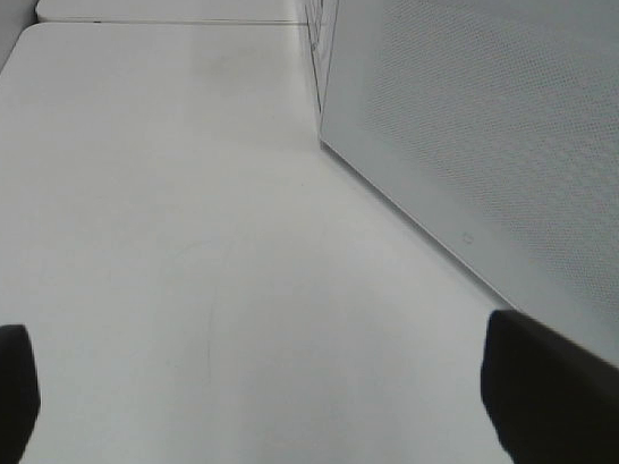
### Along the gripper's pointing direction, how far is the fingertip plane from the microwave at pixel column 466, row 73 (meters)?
0.265

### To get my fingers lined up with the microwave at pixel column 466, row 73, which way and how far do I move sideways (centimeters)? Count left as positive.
-14.0

